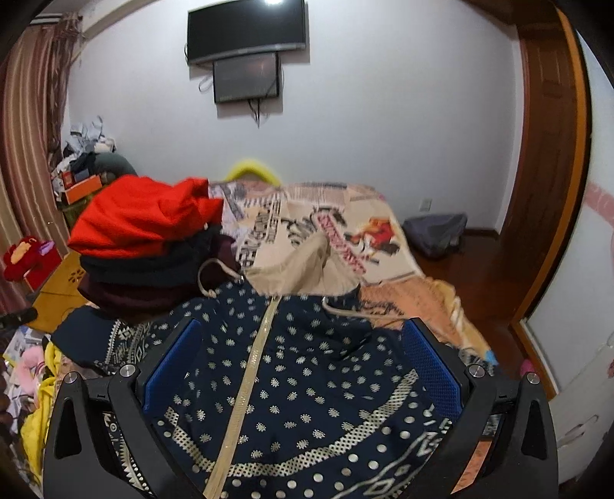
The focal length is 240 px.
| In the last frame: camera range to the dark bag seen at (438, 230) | 127.0 cm |
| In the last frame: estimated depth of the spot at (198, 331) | 10.7 cm |
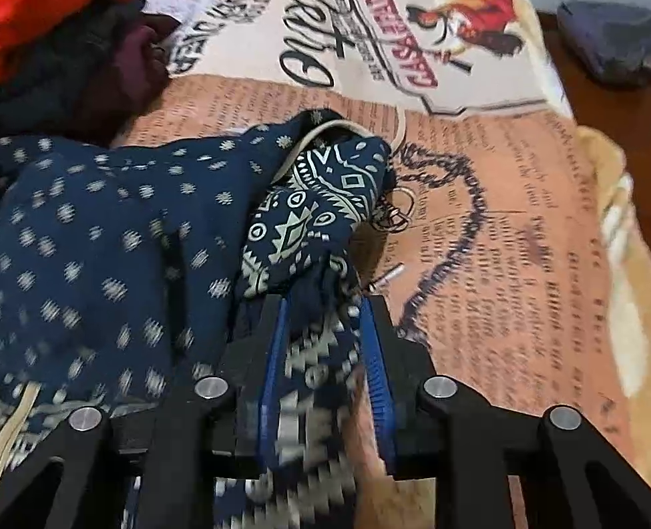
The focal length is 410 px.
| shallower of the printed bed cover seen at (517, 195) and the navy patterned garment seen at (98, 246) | the navy patterned garment |
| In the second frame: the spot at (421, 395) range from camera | 8.0 cm |
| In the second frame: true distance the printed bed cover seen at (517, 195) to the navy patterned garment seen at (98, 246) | 25.0 cm |
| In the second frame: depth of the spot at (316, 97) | 33.9 cm |
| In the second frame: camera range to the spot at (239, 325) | 20.0 cm |
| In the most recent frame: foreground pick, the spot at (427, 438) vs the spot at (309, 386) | the spot at (427, 438) |
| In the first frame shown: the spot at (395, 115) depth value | 116.5 cm |
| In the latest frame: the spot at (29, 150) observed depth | 26.0 cm |
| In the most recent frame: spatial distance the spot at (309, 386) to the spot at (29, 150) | 28.4 cm |
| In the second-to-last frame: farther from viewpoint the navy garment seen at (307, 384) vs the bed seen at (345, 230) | the bed |
